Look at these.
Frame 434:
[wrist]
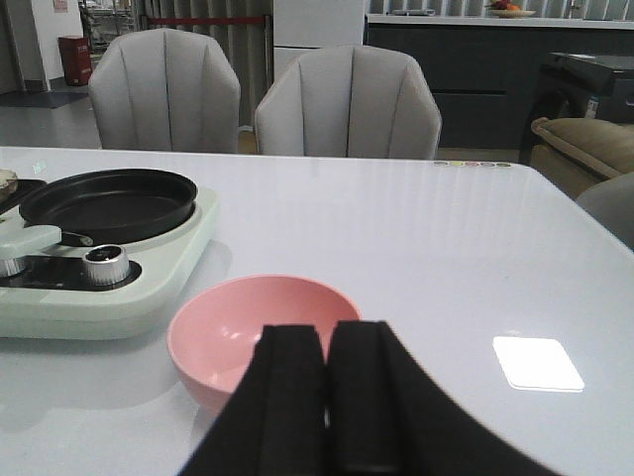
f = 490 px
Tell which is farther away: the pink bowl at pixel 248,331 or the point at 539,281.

The point at 539,281

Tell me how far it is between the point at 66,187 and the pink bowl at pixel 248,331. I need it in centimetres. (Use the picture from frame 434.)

Roughly 28.7 centimeters

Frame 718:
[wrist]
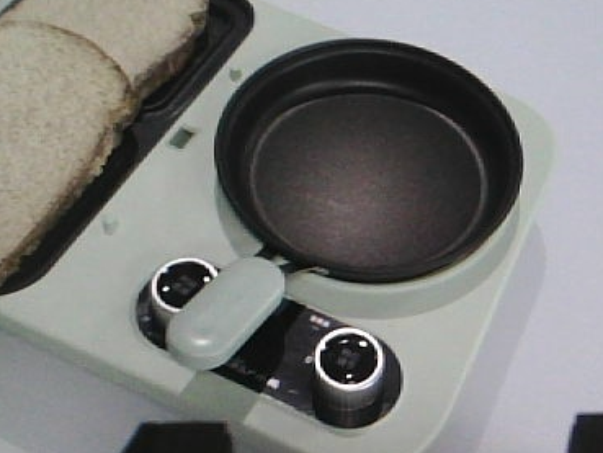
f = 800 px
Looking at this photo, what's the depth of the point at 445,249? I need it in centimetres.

Roughly 41.2 centimeters

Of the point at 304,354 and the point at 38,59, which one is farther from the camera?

The point at 38,59

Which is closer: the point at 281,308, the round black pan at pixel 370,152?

The point at 281,308

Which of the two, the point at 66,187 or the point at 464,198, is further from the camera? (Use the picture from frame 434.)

The point at 464,198

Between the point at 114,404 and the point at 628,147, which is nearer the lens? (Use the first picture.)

The point at 114,404

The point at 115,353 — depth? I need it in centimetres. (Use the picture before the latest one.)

Roughly 39.2 centimeters

